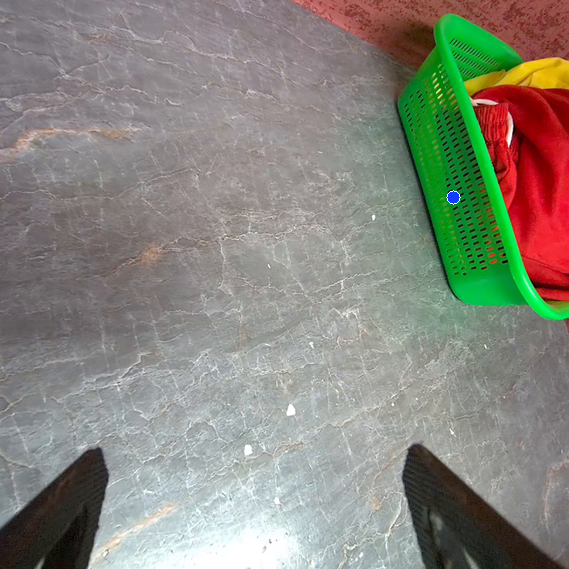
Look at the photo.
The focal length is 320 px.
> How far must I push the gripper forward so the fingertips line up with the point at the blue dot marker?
Approximately 34.5 cm
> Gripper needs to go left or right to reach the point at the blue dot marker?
Right
